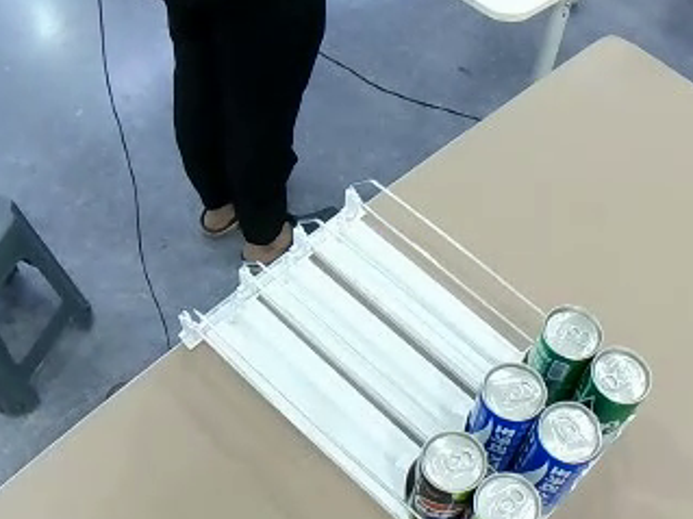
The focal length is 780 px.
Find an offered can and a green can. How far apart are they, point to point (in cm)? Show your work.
Offered can: pixel (509, 404), depth ≈ 59.9 cm
Green can: pixel (572, 335), depth ≈ 63.1 cm
Gap in the image plane ≈ 7.9 cm
Depth gap = 63.1 − 59.9 = 3.2 cm
Total distance = √(gap in the image plane² + depth gap²) = √(7.9² + 3.2²) = 8.5 cm
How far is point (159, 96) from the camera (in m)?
2.151
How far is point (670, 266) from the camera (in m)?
0.851
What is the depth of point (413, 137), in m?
2.151
